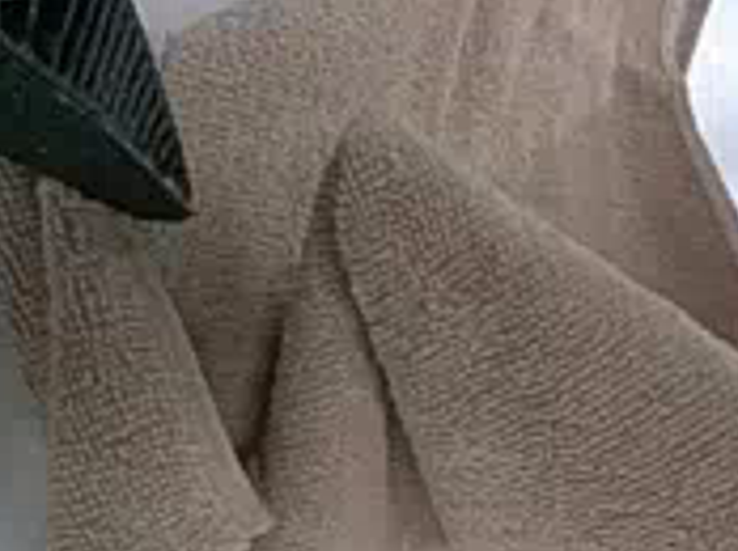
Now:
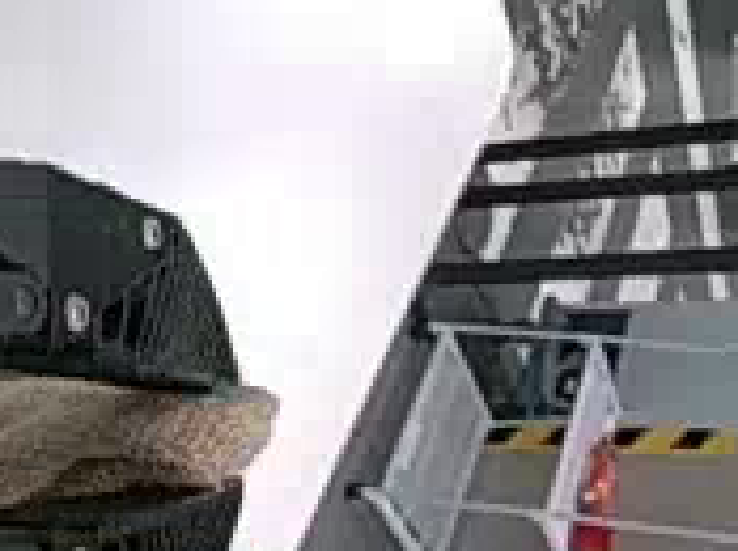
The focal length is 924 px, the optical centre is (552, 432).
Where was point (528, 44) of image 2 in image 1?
hidden
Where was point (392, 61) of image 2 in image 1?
hidden
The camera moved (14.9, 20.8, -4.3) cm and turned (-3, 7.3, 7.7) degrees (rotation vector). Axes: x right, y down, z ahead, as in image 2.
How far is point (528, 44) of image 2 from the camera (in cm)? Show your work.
In image 1: hidden, so can't triangulate
Depth ≈ 308.0 cm
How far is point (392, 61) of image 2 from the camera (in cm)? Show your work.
In image 1: hidden, so can't triangulate
Depth ≈ 66.7 cm
